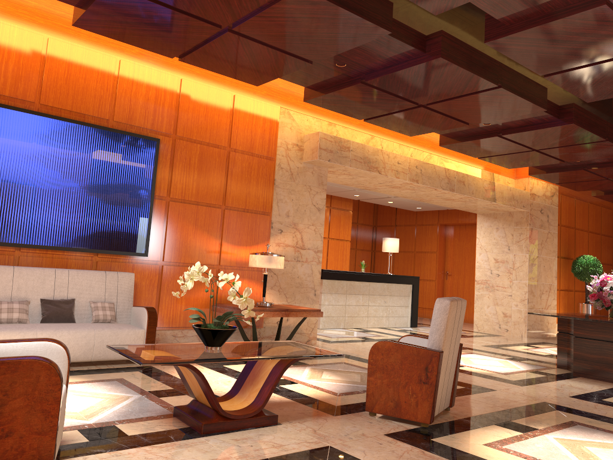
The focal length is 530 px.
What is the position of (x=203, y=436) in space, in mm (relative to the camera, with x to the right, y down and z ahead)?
(-655, 1454, 3383)

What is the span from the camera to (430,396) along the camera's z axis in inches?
154

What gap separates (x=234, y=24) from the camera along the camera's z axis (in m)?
4.92

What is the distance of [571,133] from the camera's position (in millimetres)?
7521

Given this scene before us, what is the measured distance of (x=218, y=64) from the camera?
5.86 meters

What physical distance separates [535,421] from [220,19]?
437 cm

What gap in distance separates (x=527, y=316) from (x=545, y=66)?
7529mm

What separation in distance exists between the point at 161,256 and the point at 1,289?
1.84m

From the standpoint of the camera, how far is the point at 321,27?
4.79 meters

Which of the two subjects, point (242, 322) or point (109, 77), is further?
point (242, 322)

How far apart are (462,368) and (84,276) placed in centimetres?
469

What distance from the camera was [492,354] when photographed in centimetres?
834

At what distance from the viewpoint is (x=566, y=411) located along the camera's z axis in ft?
15.8

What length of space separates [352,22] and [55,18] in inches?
137

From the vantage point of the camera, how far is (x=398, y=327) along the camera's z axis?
11633mm

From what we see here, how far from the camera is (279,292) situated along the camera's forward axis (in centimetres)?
771

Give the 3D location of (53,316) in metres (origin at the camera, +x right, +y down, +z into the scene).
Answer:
(-2.53, 1.08, 5.31)

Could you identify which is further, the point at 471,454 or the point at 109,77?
the point at 109,77

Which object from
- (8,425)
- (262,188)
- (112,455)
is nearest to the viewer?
(8,425)

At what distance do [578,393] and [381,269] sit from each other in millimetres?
10909

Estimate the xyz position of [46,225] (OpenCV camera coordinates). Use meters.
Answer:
(-2.78, 0.18, 5.68)

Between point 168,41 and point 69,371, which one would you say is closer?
point 69,371

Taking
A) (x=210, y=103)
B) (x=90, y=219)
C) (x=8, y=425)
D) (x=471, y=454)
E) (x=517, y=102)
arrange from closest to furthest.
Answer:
(x=8, y=425) < (x=471, y=454) < (x=90, y=219) < (x=517, y=102) < (x=210, y=103)
